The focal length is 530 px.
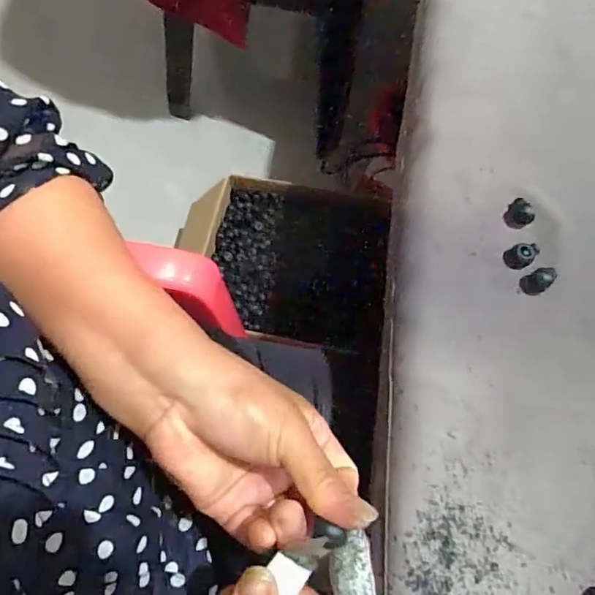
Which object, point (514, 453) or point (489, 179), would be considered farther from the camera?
point (489, 179)

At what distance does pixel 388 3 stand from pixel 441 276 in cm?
61.0

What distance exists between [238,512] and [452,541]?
11.9cm

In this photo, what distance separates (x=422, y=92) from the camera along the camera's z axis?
0.42 metres

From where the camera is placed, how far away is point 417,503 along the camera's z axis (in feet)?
0.97

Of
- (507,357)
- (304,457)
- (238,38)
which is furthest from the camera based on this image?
(238,38)

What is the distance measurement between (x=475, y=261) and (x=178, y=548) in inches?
10.17

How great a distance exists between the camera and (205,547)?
0.31 metres

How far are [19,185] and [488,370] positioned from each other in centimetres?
29.3

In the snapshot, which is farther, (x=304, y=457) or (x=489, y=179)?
(x=489, y=179)

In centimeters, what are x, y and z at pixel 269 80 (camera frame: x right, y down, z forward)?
(-7.3, -56.8, 138.5)

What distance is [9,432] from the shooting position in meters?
0.19

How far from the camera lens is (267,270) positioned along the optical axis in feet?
2.44

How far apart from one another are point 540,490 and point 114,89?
4.918 ft

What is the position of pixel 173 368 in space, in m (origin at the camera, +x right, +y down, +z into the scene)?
(-0.059, 0.034, 0.253)

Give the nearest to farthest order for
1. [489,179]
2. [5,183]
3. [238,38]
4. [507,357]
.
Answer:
1. [5,183]
2. [507,357]
3. [489,179]
4. [238,38]

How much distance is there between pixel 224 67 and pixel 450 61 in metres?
1.10

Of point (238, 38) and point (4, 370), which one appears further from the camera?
point (238, 38)

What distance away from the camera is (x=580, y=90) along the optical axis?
0.41 metres

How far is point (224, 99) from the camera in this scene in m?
1.43

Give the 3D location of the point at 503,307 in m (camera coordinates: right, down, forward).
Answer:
(0.134, 0.006, 0.346)

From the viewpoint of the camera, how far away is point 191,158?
1.12m

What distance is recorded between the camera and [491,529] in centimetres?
29.3
